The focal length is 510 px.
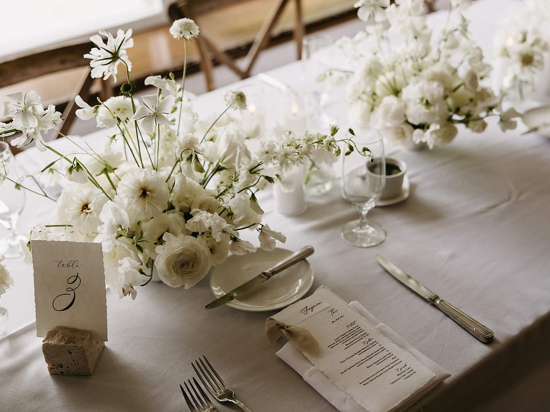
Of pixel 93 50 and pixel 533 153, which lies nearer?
pixel 93 50

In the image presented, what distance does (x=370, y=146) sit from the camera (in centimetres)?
105

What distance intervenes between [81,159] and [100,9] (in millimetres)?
2912

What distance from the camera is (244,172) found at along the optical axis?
0.89 m

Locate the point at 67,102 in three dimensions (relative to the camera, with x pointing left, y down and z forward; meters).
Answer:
(1.33, -0.67, 3.28)

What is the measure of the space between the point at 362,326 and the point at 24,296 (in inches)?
27.3

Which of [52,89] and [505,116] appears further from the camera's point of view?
[52,89]

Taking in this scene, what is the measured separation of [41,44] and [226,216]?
2878 millimetres

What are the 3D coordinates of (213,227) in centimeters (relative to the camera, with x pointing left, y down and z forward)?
(10, 3, 81)

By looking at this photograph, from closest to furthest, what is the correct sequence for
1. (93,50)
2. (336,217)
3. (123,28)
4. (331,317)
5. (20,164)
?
(93,50) < (331,317) < (336,217) < (20,164) < (123,28)

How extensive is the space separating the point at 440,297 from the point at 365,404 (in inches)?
12.0

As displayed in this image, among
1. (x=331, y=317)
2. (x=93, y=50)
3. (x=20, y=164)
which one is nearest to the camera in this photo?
(x=93, y=50)

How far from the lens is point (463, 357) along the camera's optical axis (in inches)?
33.7

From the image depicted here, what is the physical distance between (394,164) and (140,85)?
2726 millimetres

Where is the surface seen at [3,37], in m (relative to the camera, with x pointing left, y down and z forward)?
(1.74, -1.08, 3.29)

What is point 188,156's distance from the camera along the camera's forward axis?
2.77ft

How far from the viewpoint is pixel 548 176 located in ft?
4.35

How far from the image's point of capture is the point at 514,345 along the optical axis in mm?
891

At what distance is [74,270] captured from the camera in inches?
34.2

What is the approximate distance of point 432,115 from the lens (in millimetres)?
1286

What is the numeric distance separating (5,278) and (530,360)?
0.96 m

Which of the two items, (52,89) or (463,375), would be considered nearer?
(463,375)

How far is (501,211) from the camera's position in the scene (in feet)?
4.01
